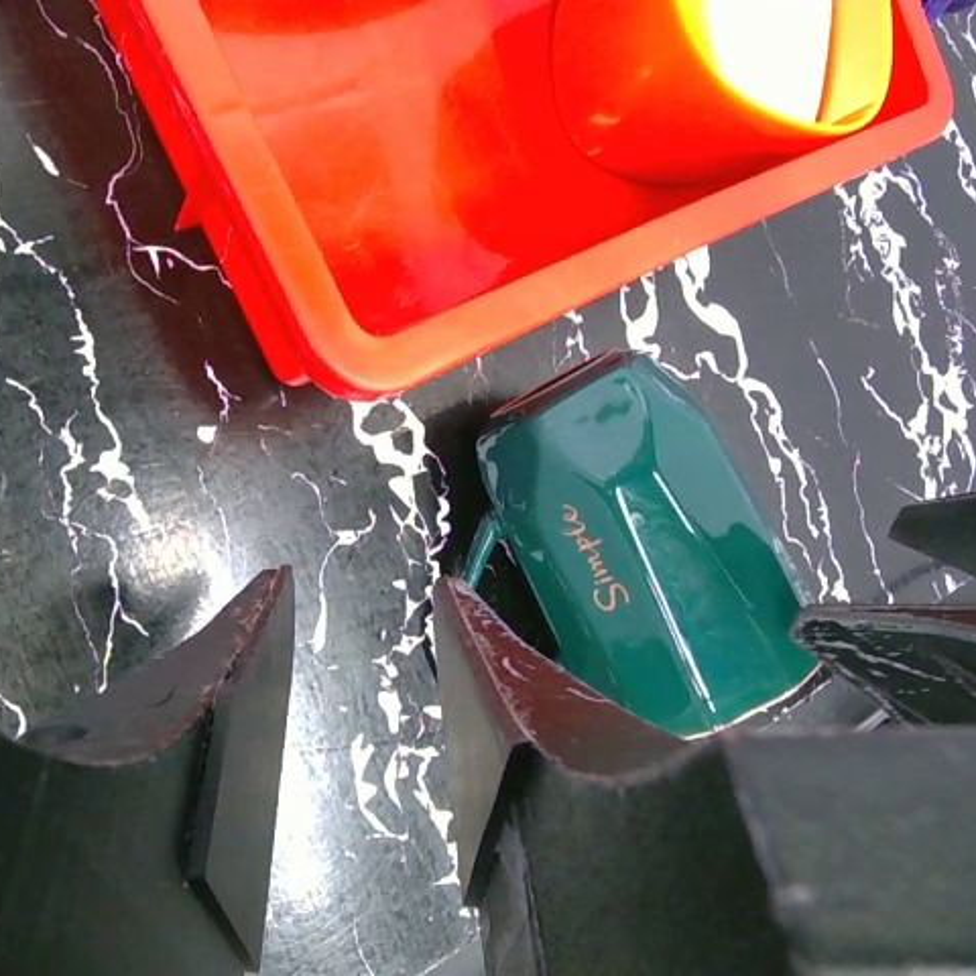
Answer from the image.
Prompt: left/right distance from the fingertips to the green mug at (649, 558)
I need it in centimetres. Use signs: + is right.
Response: 8.0

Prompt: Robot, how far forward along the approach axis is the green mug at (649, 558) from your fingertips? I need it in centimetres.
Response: 5.4

